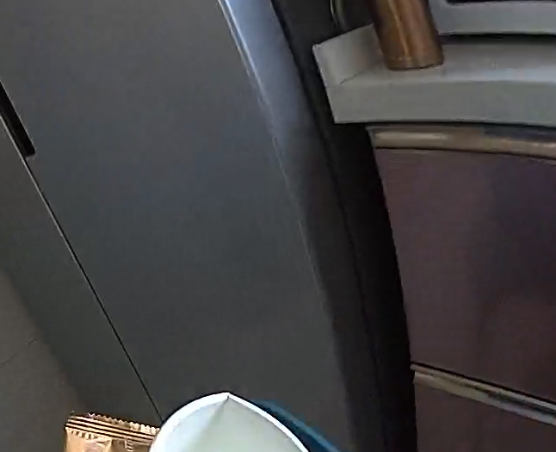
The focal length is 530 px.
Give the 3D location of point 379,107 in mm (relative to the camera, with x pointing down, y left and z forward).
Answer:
(-124, -106, 528)

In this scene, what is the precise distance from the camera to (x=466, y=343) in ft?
1.972

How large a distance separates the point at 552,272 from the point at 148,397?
82.9 centimetres

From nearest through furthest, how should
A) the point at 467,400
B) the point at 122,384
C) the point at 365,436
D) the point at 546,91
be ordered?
the point at 546,91 → the point at 467,400 → the point at 365,436 → the point at 122,384

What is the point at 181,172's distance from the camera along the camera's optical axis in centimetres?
61.1

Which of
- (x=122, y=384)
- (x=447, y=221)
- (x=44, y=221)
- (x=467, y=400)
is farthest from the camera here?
(x=122, y=384)

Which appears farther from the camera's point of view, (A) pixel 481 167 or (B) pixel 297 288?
(B) pixel 297 288

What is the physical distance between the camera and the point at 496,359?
22.88 inches

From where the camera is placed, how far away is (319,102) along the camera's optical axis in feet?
1.834

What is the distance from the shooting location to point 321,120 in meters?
0.565

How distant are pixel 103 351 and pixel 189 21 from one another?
2.556 ft

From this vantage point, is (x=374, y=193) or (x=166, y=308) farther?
(x=166, y=308)

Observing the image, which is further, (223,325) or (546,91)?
(223,325)

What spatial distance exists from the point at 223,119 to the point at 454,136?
22.9cm

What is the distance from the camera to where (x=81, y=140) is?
68.8 cm

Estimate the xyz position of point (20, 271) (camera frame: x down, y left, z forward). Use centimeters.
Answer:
(8.7, 58.1, 110.1)

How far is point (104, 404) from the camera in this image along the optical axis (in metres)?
1.228

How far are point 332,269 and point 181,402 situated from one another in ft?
1.654

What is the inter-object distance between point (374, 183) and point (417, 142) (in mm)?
118

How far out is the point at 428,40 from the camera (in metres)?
0.531

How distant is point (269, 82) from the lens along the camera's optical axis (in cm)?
50.2

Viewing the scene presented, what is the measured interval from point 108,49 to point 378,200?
1.172ft

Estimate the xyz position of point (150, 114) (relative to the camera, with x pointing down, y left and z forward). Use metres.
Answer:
(-0.131, 0.138, 0.587)
